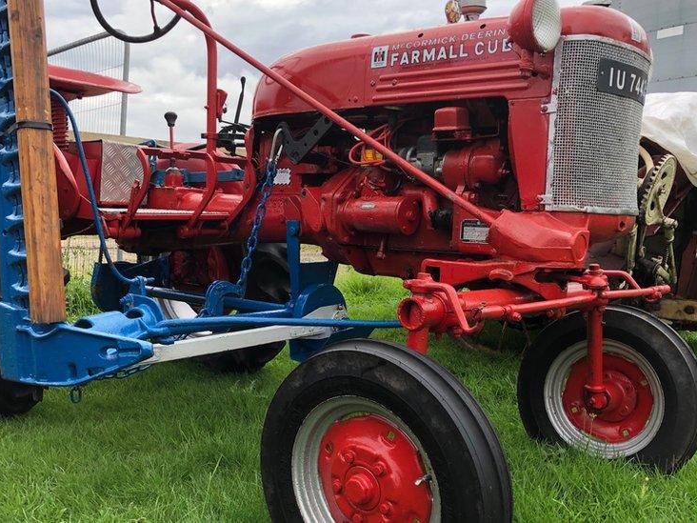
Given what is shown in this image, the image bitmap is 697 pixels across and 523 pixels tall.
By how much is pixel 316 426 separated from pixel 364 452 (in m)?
0.17

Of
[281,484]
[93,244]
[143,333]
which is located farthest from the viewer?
[93,244]

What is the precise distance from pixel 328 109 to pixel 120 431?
1.68m

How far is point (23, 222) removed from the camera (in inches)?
92.2

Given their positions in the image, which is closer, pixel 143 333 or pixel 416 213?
pixel 143 333

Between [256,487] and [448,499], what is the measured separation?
93 centimetres

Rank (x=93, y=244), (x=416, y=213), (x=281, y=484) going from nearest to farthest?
(x=281, y=484) → (x=416, y=213) → (x=93, y=244)

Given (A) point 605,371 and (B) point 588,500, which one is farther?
(A) point 605,371

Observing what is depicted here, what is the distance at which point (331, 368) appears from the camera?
6.28ft

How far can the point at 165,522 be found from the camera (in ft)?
7.26

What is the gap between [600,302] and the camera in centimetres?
244

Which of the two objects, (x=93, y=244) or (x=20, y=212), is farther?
(x=93, y=244)

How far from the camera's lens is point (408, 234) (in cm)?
292

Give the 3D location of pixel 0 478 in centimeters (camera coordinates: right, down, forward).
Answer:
(-130, 81, 250)

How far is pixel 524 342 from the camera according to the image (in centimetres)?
496

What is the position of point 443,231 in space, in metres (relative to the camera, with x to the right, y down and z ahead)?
(0.40, -0.13, 2.89)

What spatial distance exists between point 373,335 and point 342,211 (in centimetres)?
232

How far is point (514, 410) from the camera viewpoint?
348cm

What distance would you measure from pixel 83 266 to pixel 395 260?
13.4 feet

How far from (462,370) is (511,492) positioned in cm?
245

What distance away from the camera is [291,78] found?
315 centimetres

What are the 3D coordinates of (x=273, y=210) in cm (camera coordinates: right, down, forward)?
(-37, -25, 335)

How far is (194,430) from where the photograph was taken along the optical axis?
9.87 ft
